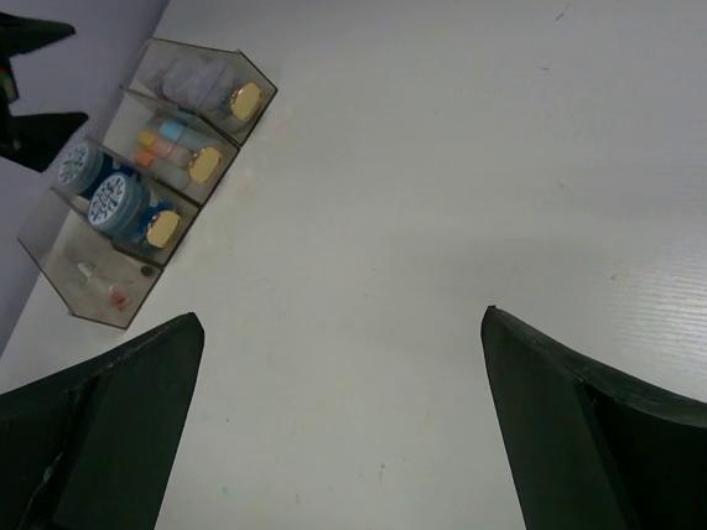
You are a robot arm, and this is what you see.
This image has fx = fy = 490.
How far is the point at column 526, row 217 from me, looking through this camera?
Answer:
34.0 cm
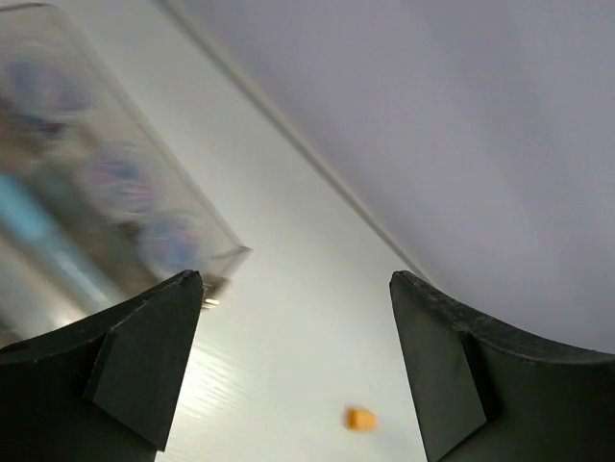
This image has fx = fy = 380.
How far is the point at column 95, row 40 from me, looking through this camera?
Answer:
33.8 cm
